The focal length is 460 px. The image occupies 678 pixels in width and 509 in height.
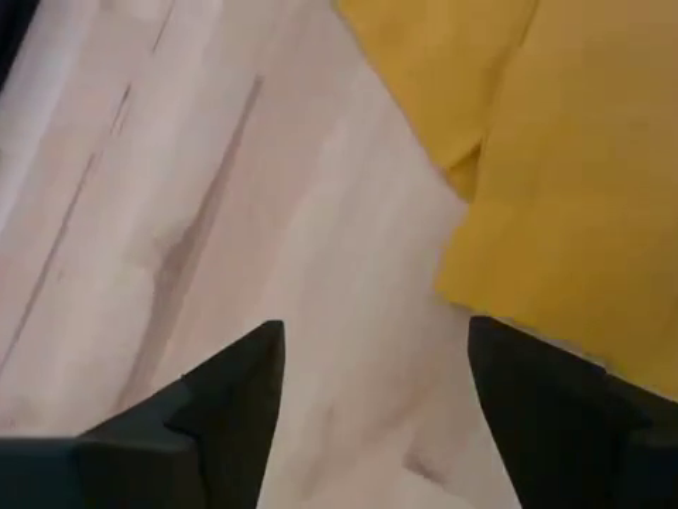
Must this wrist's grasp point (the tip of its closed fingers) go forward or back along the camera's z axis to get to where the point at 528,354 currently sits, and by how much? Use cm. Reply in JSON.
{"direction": "back", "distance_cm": 2.7}

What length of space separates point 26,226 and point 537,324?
0.275 m

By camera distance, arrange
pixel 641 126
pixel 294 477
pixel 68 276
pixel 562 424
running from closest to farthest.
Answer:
pixel 562 424 < pixel 641 126 < pixel 294 477 < pixel 68 276

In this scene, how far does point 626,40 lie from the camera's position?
169mm

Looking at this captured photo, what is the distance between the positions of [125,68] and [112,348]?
0.153 m

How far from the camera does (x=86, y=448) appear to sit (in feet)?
0.115

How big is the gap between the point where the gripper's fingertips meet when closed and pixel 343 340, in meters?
0.082

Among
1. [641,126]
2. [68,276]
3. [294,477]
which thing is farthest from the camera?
[68,276]

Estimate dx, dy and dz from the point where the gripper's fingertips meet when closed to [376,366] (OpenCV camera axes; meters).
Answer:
(0.005, 0.025, 0.075)

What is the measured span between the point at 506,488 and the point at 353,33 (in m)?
0.198

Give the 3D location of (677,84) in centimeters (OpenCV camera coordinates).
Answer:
(12.0, -6.0, 16.1)

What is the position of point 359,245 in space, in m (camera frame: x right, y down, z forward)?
(0.009, -0.004, 0.194)

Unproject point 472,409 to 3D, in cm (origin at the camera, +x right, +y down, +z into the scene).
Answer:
(5.0, 5.8, 17.0)

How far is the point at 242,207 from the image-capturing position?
0.216m

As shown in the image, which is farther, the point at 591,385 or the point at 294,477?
the point at 294,477

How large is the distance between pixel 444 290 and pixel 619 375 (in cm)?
6.5

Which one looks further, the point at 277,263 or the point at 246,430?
the point at 277,263

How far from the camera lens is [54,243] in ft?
0.832

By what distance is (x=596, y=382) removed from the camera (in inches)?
2.81

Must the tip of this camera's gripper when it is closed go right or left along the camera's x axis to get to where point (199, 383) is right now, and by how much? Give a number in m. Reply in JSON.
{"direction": "left", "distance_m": 0.031}

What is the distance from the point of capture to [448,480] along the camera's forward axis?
0.169 m

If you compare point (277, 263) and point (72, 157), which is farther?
point (72, 157)

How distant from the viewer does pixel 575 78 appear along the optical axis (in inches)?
6.80

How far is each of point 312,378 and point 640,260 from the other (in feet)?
0.427

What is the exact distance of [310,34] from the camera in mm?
217

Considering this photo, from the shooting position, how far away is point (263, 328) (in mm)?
96

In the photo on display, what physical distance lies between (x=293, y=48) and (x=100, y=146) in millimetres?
121
